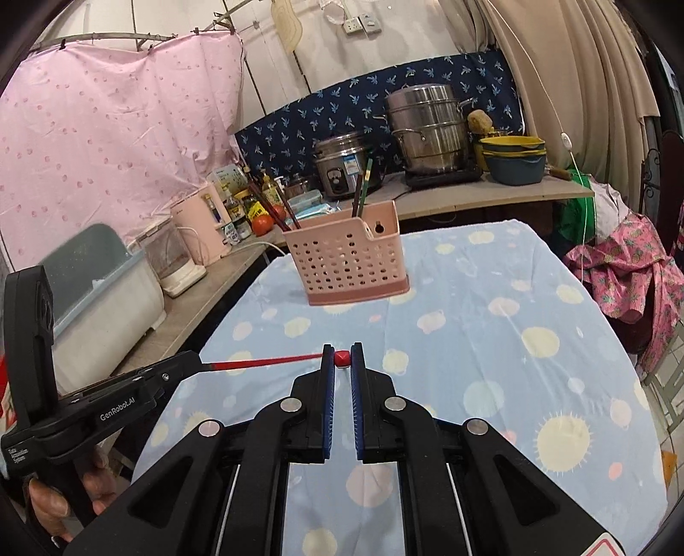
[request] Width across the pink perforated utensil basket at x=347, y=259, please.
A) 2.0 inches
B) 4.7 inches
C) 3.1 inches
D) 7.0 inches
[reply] D
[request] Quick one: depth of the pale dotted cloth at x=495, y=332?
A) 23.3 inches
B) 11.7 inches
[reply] B
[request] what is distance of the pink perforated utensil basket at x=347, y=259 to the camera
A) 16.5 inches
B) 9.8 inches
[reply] A
